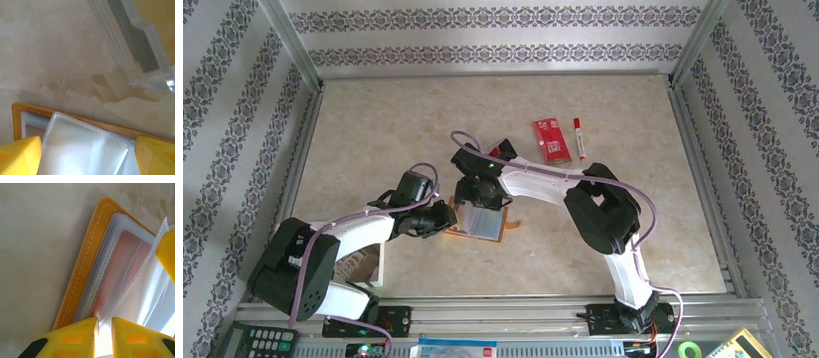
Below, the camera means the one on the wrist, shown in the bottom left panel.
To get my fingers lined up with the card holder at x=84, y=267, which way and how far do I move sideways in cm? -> left 1.2 cm
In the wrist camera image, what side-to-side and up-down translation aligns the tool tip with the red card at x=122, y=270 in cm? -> right 1.2 cm; up 2.9 cm
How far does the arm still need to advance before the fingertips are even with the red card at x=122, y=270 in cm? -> 2.1 cm
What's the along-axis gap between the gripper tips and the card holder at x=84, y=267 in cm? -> 0.6 cm
